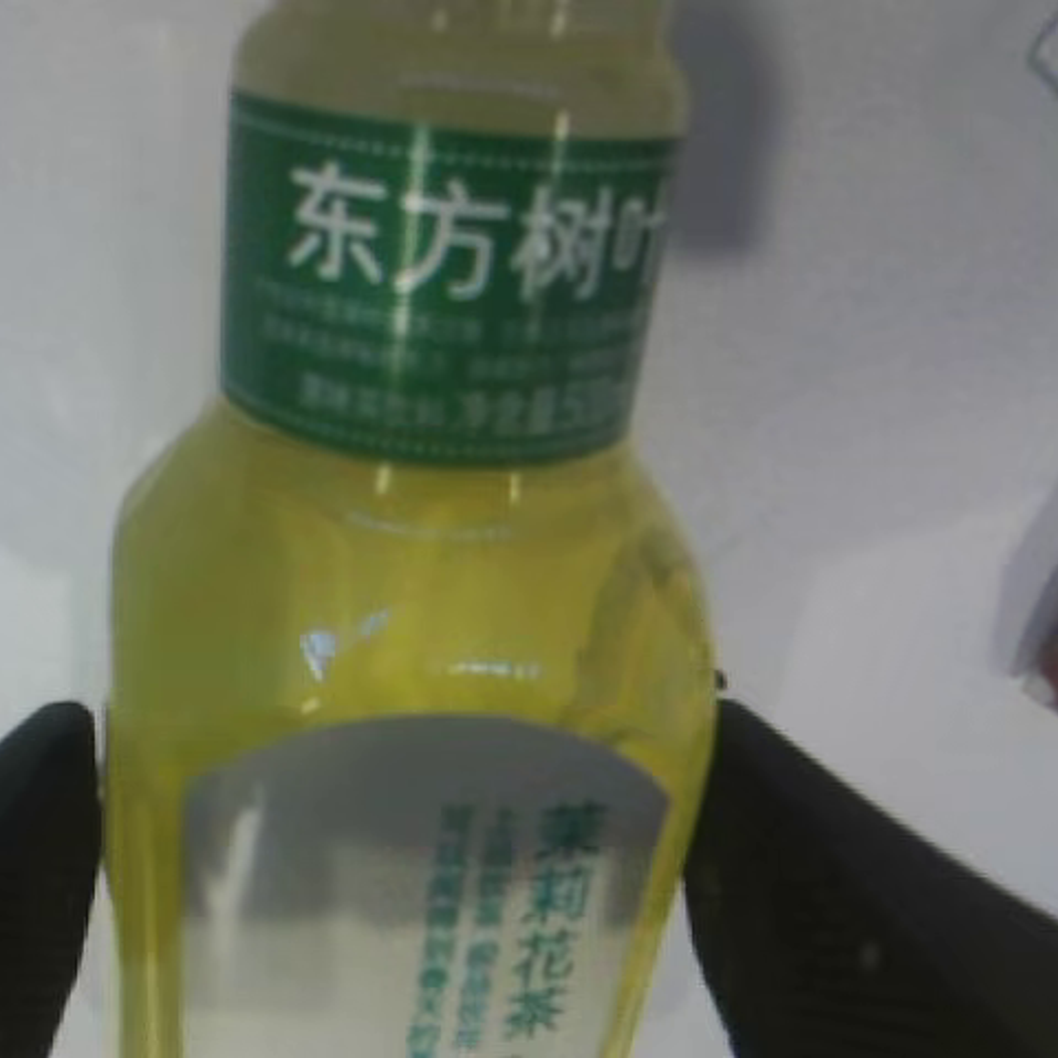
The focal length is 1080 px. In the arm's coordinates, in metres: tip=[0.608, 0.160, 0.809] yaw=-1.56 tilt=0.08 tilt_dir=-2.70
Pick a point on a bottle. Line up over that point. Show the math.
Bottle: pixel (411, 726)
Where the gripper would land: (392, 777)
Error right in the picture: about 0.000 m
Error up in the picture: about 0.026 m
Picture right, in the arm's axes = (cos(yaw), sin(yaw)) = (cos(-1.56), sin(-1.56)) = (0.011, -1.000)
Picture up, in the arm's axes = (-sin(yaw), cos(yaw)) = (1.000, 0.011)
Move = error right * picture right + error up * picture up = 0.000 * (0.011, -1.000) + 0.026 * (1.000, 0.011) = (0.026, 0.000) m
Target = tip + move = (0.608, 0.160) + (0.026, 0.000) = (0.634, 0.160) m
Length of the move = sqrt(0.026^2 + 0.000^2) = 0.026 m
Lined up before moving (within 0.02 m)? 0.026 >= 0.02, so no
